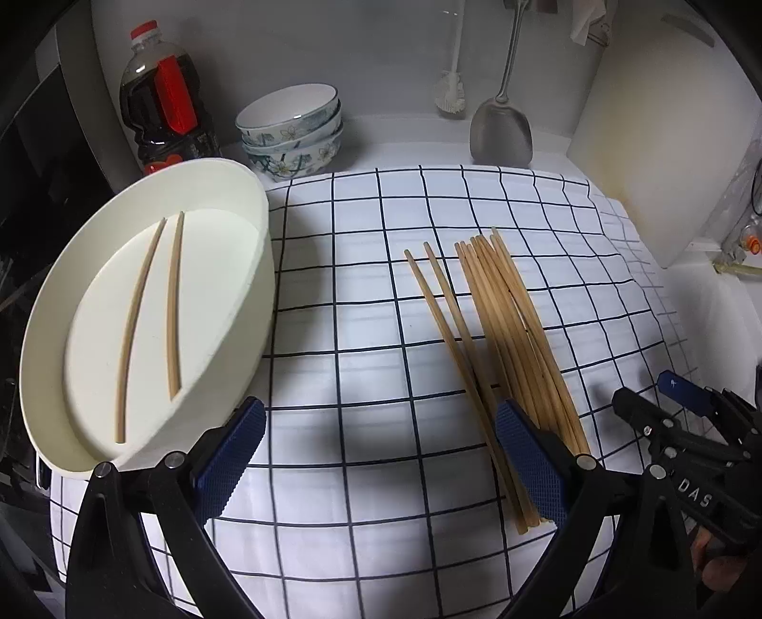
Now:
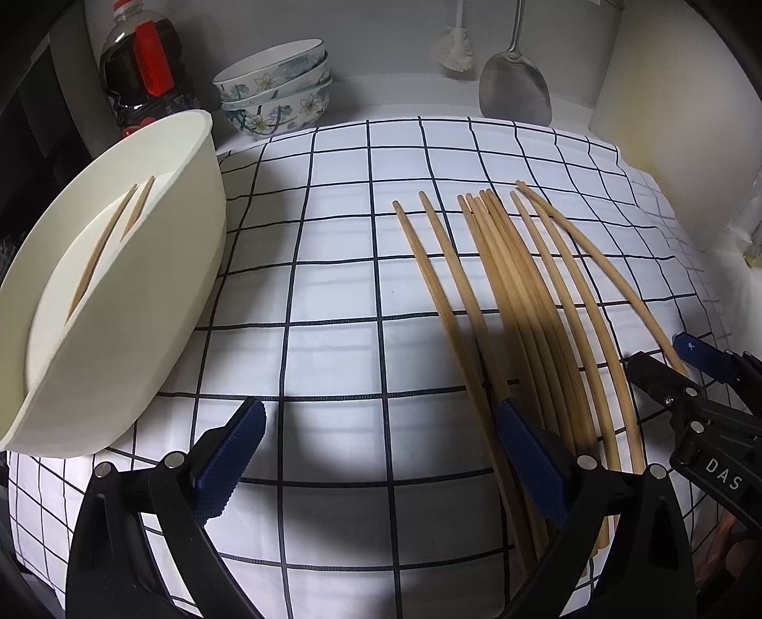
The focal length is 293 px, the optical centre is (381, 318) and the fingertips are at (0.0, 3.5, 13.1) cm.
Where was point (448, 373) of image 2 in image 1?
[453, 382]
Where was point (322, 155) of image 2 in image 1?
[341, 204]
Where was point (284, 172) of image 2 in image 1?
[310, 218]
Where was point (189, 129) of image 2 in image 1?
[229, 179]
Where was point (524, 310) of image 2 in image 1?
[503, 335]
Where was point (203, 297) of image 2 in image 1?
[264, 330]
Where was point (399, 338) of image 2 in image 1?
[419, 359]
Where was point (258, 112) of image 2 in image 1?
[282, 159]
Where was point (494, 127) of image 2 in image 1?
[482, 174]
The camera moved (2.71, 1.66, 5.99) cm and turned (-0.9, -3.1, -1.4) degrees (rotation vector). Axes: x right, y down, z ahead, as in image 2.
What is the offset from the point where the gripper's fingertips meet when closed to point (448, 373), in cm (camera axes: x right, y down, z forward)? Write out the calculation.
In image 1: (453, 382)
Lens distortion: too large to triangulate
Depth ≈ 13.1 cm
Right of the camera ≈ 3.1 cm
Down from the camera ≈ 2.6 cm
Offset = (right, down, depth) − fingertips = (3.1, 2.6, 13.1) − (0.0, 3.5, 13.1) = (3.1, -0.9, 0.0) cm
Between the fingers? maybe
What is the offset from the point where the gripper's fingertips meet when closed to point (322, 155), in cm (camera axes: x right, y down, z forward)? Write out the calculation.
In image 1: (341, 204)
Lens distortion: too large to triangulate
Depth ≈ 21.1 cm
Right of the camera ≈ -4.9 cm
Down from the camera ≈ -13.4 cm
Offset = (right, down, depth) − fingertips = (-4.9, -13.4, 21.1) − (0.0, 3.5, 13.1) = (-4.9, -16.9, 8.0) cm
Between the fingers? no
